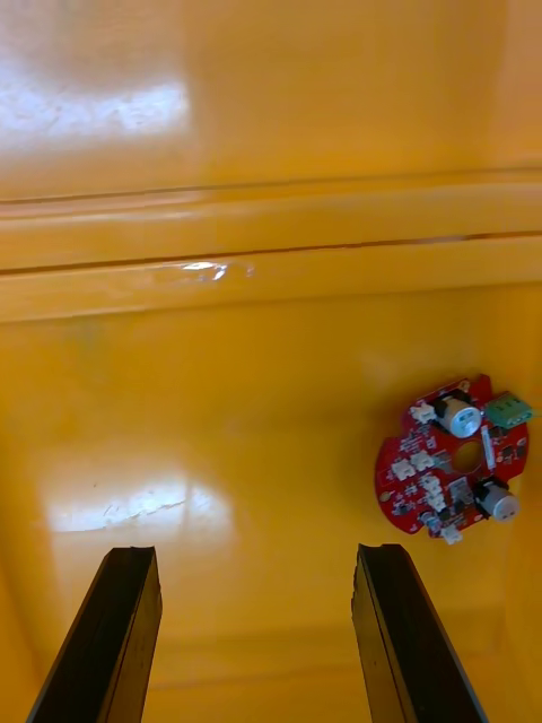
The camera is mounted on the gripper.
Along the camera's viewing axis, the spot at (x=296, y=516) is 25 centimetres out.
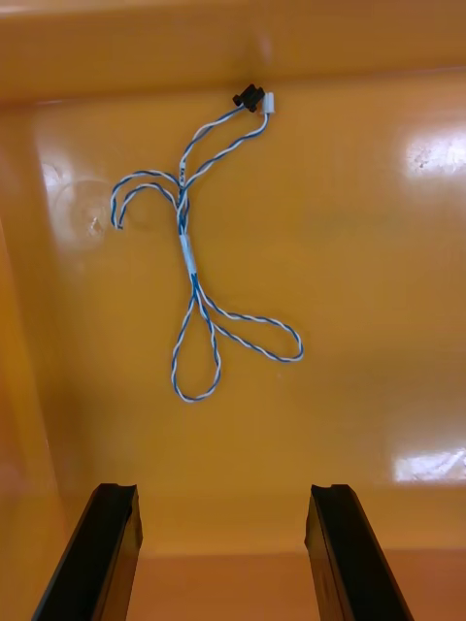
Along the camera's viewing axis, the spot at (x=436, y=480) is 22 centimetres out.
